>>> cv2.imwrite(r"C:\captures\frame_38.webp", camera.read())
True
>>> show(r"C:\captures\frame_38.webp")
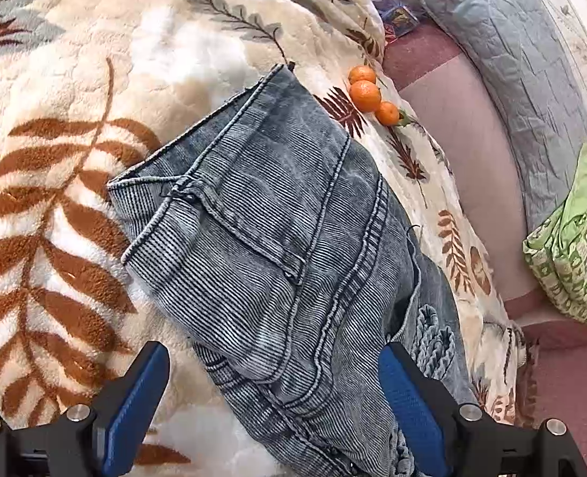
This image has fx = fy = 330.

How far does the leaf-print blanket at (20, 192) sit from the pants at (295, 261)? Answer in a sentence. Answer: I'd say 0.119 metres.
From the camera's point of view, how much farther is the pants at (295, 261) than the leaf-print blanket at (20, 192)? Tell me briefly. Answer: 0.054 metres farther.
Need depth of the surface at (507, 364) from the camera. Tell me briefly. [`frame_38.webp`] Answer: Estimated at 0.630 metres.
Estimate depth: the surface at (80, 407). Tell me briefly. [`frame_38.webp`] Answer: 0.064 metres from the camera.
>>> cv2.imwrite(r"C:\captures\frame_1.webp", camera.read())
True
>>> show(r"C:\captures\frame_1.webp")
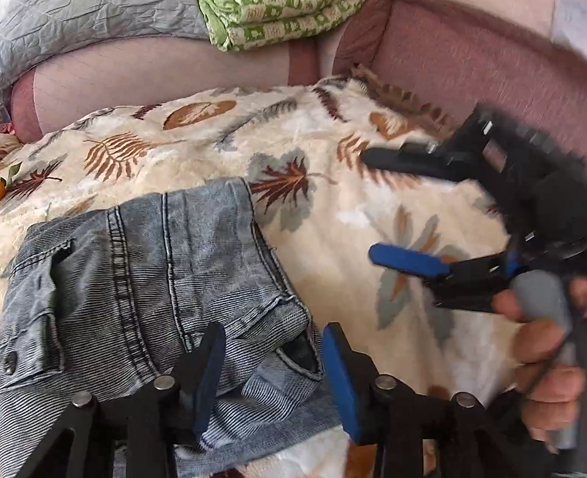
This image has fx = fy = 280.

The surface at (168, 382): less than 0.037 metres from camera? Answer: No
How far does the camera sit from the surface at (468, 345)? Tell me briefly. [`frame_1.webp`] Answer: Approximately 0.196 metres.
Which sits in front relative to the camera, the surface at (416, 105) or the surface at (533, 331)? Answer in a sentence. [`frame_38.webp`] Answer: It looks like the surface at (416, 105) is nearer.
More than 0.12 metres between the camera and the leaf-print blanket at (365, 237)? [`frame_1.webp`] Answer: Yes
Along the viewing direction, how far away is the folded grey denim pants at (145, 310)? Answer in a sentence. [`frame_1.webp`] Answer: The folded grey denim pants at (145, 310) sit about 0.146 metres away.
